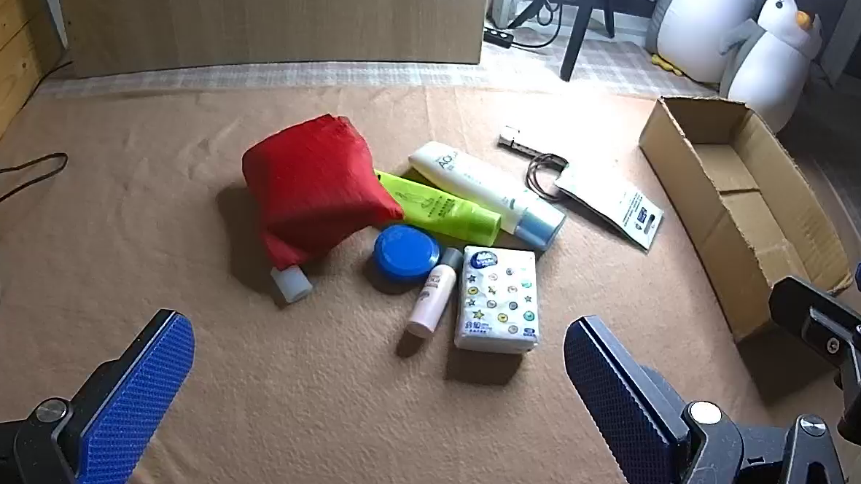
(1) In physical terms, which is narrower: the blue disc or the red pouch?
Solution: The blue disc.
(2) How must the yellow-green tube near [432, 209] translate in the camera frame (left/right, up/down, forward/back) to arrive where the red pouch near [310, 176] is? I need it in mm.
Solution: Left by 94 millimeters, up by 26 millimeters, back by 19 millimeters.
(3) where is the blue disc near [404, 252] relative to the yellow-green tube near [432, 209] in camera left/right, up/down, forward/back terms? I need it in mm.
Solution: Left by 24 millimeters, down by 31 millimeters, back by 23 millimeters.
